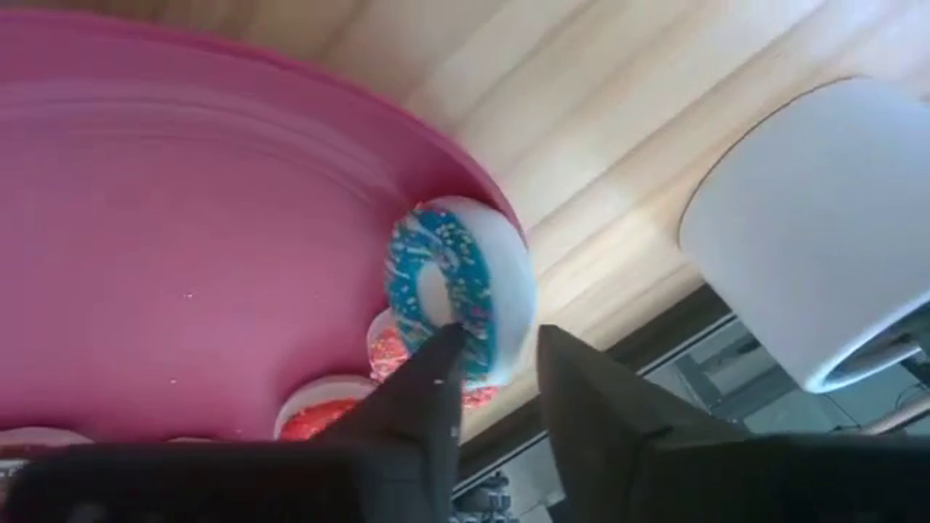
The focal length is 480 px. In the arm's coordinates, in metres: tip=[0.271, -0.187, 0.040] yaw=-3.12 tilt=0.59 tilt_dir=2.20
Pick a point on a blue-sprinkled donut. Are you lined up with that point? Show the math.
Blue-sprinkled donut: pixel (445, 286)
Spot straight below the gripper: (507, 346)
Offset right in the image ~ -0.010 m
Offset up in the image ~ 0.008 m
Image right, in the arm's axes = (cos(yaw), sin(yaw)) = (cos(-3.12), sin(-3.12)) = (-1.000, -0.022)
Image up, in the arm's axes = (-sin(yaw), cos(yaw)) = (0.022, -1.000)
Move = offset right * image right + offset up * image up = -0.010 * (-1.000, -0.022) + 0.008 * (0.022, -1.000) = (0.010, -0.008) m
Target = tip + move = (0.271, -0.187) + (0.010, -0.008) = (0.281, -0.195) m
Length of the move = sqrt(0.010**2 + (-0.008)**2) = 0.013 m
Lined up (within 0.02 m)? 0.013 < 0.02, so yes
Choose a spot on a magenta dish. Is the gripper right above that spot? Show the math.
Magenta dish: pixel (173, 231)
Spot straight below the gripper: (507, 346)
Offset right in the image ~ -0.065 m
Offset up in the image ~ 0.018 m
Image right, in the arm's axes = (cos(yaw), sin(yaw)) = (cos(-3.12), sin(-3.12)) = (-1.000, -0.022)
Image up, in the arm's axes = (-sin(yaw), cos(yaw)) = (0.022, -1.000)
Move = offset right * image right + offset up * image up = -0.065 * (-1.000, -0.022) + 0.018 * (0.022, -1.000) = (0.065, -0.017) m
Target = tip + move = (0.271, -0.187) + (0.065, -0.017) = (0.336, -0.204) m
Length of the move = sqrt(0.065**2 + (-0.017)**2) = 0.067 m
Lined up (within 0.02 m)? 0.067 >= 0.02, so no
